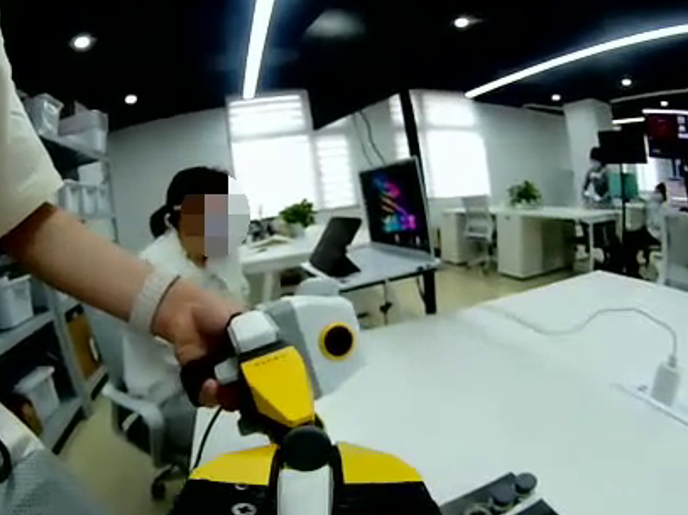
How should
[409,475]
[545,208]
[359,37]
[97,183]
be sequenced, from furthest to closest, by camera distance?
[545,208] → [97,183] → [359,37] → [409,475]

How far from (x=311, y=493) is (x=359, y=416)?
14.9cm

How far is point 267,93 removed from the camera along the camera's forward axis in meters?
4.26

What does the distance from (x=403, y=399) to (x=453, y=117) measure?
16.807ft

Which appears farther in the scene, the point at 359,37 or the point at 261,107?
the point at 261,107

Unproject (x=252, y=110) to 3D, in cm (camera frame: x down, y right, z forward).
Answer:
(-190.8, -112.2, 422.6)

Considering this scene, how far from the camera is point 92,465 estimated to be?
3.615ft

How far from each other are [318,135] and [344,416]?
4466mm

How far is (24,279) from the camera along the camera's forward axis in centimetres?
121.9

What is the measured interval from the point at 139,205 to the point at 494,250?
4.47 meters

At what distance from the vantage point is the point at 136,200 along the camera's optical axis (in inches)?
152.19

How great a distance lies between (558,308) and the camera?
73.3 cm

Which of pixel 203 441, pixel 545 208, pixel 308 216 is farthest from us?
pixel 545 208

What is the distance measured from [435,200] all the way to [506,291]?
188.5cm

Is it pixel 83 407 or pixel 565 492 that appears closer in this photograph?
pixel 565 492

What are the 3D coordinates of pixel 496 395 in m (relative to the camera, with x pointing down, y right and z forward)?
(0.187, 0.217, 0.442)

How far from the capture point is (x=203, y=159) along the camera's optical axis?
4095 millimetres

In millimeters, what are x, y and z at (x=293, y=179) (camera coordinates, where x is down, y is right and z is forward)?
(-992, -629, 4451)

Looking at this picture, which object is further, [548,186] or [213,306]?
[548,186]

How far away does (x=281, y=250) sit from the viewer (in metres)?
2.39

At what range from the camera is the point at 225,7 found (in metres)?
2.33

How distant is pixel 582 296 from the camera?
78.7cm

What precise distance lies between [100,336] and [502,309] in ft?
3.53
